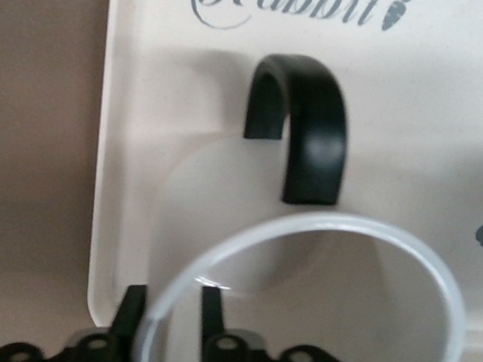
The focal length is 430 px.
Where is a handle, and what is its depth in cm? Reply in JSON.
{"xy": [292, 85], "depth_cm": 12.1}
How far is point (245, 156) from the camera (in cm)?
16.3
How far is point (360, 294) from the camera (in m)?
0.174
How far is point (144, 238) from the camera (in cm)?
19.4
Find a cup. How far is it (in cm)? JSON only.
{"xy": [371, 297], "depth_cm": 16.7}
